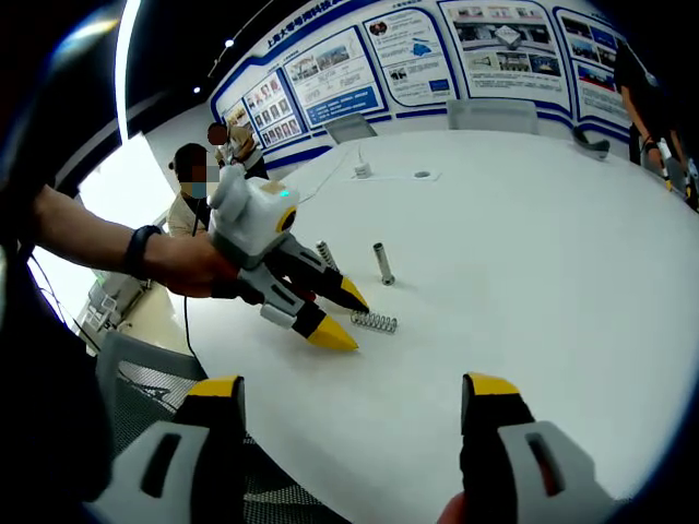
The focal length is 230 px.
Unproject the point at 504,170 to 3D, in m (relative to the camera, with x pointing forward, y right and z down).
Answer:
(0.427, 0.357, -0.238)

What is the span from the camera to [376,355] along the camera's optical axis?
0.22 m

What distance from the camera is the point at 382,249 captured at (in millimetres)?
258

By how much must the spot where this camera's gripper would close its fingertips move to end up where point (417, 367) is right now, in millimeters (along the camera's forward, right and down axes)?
(72, 56, 29)

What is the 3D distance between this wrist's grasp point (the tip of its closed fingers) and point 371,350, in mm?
105

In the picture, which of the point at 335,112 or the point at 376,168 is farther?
the point at 335,112

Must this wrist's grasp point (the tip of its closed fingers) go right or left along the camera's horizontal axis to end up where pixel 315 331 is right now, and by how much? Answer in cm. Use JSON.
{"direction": "left", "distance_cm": 4.0}

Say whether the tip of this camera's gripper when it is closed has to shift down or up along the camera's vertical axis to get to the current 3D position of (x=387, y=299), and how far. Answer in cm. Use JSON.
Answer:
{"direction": "up", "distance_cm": 2.7}

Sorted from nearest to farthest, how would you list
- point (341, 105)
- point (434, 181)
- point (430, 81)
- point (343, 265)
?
point (343, 265)
point (434, 181)
point (430, 81)
point (341, 105)

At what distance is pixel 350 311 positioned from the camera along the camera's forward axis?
0.28 meters

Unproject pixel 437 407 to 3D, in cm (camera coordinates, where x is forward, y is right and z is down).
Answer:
(16.2, 7.1, 11.7)

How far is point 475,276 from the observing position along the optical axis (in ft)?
0.82

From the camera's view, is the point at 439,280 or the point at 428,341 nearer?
the point at 428,341

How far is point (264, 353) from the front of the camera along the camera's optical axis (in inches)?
10.45

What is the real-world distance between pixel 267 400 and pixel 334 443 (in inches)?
3.74

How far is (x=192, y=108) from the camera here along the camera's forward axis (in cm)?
283.1

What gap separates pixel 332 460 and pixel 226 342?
0.781 ft

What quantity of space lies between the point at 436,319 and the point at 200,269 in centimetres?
24.3

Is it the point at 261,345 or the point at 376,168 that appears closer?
the point at 261,345

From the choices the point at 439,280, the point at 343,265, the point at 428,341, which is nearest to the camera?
the point at 428,341

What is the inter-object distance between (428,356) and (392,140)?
3.196ft

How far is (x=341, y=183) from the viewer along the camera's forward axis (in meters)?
0.63

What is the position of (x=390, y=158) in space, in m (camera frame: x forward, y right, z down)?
(0.684, 0.119, -0.365)

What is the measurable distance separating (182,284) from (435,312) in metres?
0.27

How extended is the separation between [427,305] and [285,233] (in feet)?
0.56

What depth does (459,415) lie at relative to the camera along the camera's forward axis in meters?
0.15

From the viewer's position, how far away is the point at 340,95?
2.01 metres
